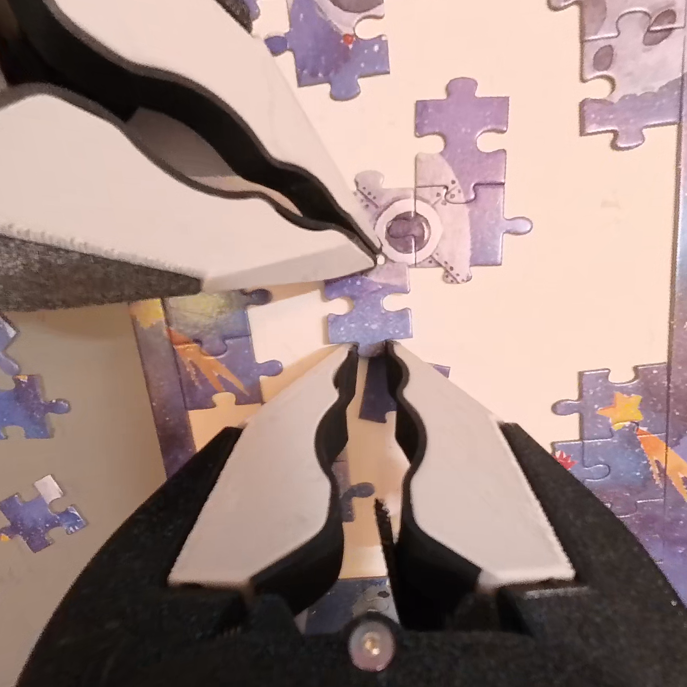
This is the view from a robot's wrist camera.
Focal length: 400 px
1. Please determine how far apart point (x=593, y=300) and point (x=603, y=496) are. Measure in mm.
78 mm.
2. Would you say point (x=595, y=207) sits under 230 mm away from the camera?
Yes.
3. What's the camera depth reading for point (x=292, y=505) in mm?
73 mm.
